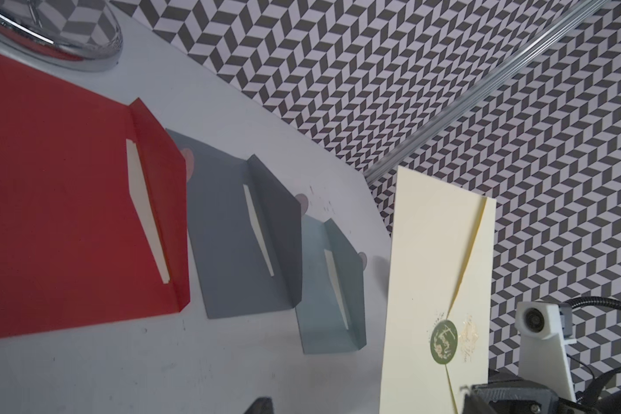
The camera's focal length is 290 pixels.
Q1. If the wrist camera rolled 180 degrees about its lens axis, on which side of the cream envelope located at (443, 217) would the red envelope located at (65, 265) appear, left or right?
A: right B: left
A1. A

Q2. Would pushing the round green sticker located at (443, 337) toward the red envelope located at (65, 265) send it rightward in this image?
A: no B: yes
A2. A

